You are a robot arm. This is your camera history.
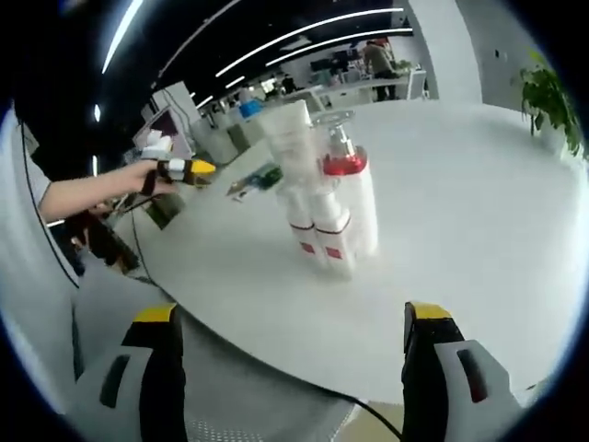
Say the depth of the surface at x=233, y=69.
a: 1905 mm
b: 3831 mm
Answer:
b
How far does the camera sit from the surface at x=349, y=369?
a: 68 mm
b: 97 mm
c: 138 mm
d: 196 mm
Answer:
c
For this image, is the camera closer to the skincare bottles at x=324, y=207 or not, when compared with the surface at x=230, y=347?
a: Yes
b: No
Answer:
a
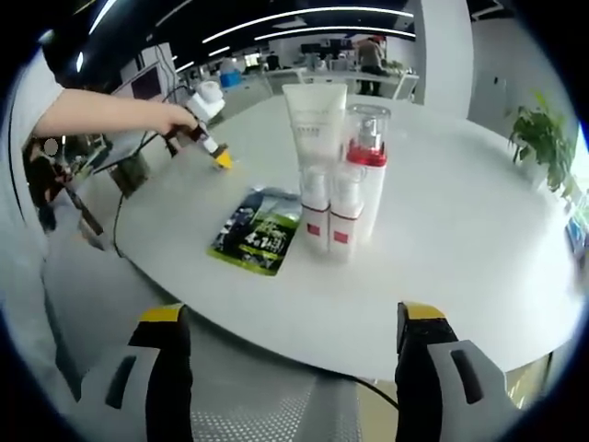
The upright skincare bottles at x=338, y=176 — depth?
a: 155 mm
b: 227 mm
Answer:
a
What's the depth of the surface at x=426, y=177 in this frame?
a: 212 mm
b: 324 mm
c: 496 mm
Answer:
b
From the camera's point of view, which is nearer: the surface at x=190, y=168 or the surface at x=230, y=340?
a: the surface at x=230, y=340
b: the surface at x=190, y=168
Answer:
a
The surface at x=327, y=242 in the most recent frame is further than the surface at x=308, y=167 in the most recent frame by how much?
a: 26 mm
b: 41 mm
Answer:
b
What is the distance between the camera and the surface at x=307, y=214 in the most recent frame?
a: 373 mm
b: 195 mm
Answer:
b
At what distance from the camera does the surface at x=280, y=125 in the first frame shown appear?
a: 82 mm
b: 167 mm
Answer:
b
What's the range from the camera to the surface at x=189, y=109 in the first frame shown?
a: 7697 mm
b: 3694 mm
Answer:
b
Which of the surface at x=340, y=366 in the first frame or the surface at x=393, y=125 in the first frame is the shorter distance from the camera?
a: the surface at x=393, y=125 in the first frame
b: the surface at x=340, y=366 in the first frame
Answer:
b
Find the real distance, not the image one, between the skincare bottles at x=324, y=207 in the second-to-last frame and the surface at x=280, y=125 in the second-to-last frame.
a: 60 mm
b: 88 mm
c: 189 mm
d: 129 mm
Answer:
b
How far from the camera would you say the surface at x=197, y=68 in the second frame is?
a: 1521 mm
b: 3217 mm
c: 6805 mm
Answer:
b
